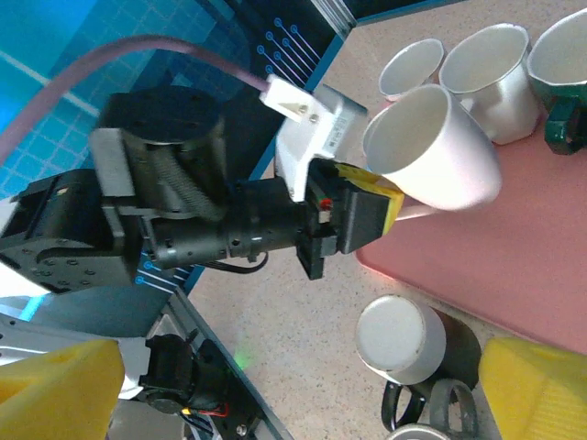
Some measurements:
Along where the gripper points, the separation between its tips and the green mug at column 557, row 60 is 11.0 inches.
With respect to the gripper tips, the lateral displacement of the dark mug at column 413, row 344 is 3.6 inches right.
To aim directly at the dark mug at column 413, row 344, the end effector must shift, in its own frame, down.
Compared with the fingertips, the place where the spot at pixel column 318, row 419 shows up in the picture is lower.
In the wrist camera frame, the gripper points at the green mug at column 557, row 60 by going up.
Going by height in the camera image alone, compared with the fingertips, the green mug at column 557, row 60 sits higher.
